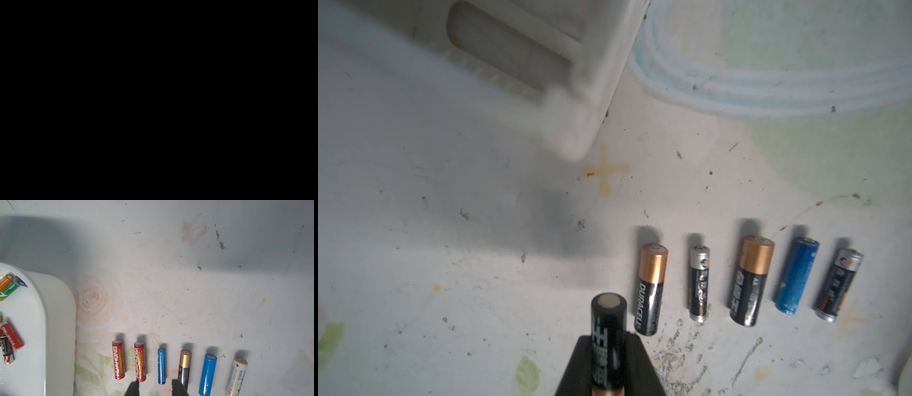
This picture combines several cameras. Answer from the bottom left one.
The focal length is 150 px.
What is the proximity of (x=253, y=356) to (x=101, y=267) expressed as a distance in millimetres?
216

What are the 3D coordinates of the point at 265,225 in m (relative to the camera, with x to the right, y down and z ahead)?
(0.116, -0.073, 0.169)

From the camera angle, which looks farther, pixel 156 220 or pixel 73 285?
pixel 73 285

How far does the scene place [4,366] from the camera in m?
0.230

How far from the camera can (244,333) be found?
0.185 meters

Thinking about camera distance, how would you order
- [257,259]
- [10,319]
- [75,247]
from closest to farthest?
[257,259] → [75,247] → [10,319]

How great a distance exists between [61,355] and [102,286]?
0.299 feet

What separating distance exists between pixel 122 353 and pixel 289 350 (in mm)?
201

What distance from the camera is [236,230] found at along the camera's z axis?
0.565 feet

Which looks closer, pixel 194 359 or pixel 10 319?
pixel 194 359

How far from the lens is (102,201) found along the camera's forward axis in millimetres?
184

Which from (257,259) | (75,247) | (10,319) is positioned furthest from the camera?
(10,319)

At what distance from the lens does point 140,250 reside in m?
0.186

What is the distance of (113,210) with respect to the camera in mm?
184

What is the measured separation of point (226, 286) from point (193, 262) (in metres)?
0.047

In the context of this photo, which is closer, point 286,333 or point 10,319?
point 286,333

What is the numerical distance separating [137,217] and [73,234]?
0.087m

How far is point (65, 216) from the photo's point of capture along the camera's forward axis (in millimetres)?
191

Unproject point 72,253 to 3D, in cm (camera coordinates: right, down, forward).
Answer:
(-11.2, -5.5, 19.5)

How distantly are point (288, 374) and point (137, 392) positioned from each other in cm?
20.0

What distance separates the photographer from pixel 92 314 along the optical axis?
20.3 centimetres

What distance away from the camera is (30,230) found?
198mm

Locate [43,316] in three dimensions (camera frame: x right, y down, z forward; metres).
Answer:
(-0.109, 0.016, 0.139)
